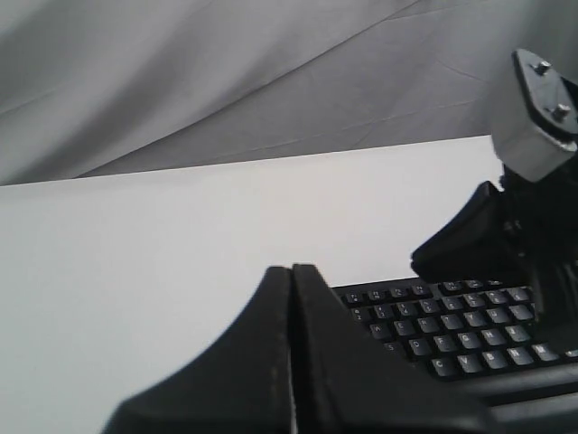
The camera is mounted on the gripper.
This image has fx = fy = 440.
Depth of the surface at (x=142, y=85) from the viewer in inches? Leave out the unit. 34.8
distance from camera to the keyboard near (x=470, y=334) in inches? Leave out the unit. 13.3
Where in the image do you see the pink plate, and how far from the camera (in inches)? Pink plate not visible
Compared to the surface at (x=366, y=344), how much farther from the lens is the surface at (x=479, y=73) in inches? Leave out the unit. 37.6
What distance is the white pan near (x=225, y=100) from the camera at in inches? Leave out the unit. Not visible
